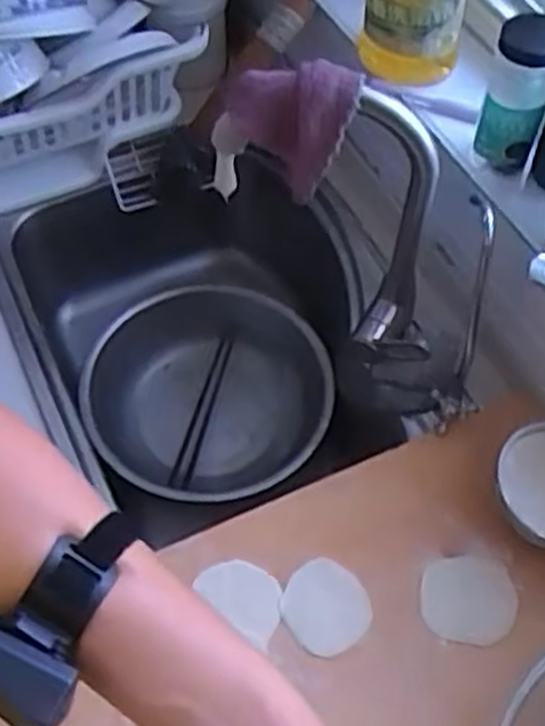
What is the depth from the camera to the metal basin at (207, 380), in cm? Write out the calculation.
Edges: (78, 393), (335, 393)
Physical span across the view ~ 34.0 cm
Apparent span = 335 - 78 = 257 px
Focal length ~ 860 px
Depth = focal length * physical span / apparent span = 860 * 34.0 / 257 = 113.8 cm
